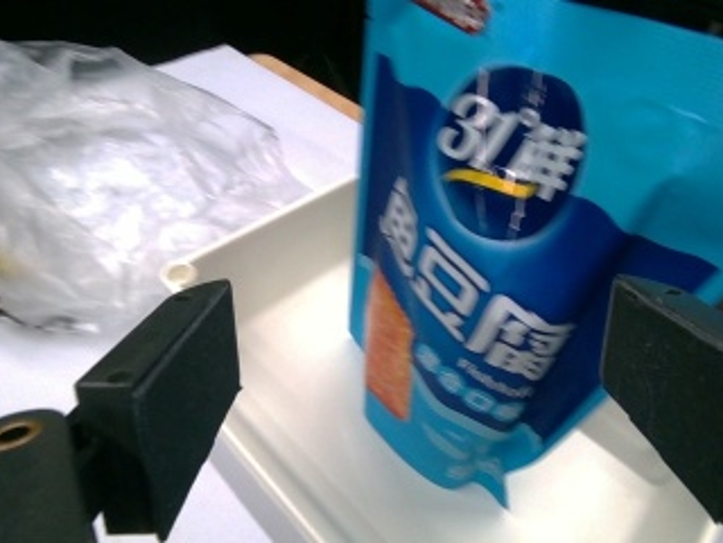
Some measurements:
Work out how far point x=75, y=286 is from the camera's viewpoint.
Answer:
32.6 centimetres
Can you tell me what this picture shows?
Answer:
A blue snack package with Chinese lettering stands in a white tray between two black gripper fingers, with crumpled clear plastic off to the left.
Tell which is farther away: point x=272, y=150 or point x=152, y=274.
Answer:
point x=272, y=150
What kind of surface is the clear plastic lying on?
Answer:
A white surface
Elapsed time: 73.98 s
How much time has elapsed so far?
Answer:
73.98 s
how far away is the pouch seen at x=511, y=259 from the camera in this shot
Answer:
18.3 centimetres
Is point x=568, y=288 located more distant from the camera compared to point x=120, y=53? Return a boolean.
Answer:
false
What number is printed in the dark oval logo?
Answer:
31
